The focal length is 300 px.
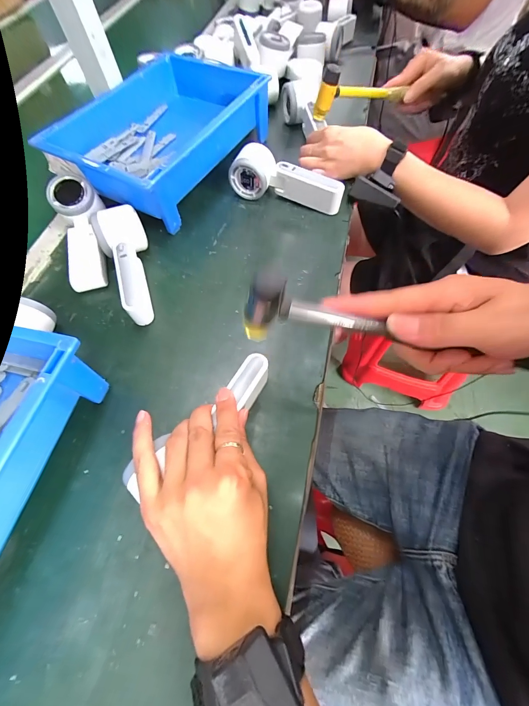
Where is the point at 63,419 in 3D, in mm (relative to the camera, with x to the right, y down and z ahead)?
(-192, 64, 284)

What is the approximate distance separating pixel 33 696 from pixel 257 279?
16.44 inches

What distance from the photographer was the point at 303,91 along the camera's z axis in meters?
0.670

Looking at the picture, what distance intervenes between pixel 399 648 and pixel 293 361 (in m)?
0.324

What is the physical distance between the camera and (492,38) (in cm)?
78.4

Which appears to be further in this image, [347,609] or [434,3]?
[434,3]

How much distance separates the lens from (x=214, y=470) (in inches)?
8.06

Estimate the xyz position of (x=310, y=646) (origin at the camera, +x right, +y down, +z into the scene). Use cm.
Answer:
(5.1, 32.6, 33.1)

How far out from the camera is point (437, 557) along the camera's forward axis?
351 mm

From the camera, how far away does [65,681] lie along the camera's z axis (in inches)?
8.89

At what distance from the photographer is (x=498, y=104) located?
1.253 feet

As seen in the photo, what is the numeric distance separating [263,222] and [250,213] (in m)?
0.028

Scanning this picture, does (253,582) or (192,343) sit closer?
(253,582)

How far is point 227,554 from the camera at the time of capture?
19.8cm

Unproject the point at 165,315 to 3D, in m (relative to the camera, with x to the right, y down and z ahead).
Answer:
(-0.126, -0.048, 0.378)

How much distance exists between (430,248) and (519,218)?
16.9 cm

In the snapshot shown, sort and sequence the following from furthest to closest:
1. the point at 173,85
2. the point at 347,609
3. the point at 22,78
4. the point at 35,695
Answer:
the point at 22,78 → the point at 173,85 → the point at 347,609 → the point at 35,695

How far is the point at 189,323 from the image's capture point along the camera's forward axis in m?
0.372

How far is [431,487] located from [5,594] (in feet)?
1.522

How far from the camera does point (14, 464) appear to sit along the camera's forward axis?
0.816ft

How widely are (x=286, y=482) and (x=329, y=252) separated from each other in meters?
0.293

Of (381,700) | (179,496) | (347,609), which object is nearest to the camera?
(179,496)

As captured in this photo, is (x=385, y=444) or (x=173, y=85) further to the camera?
(x=173, y=85)
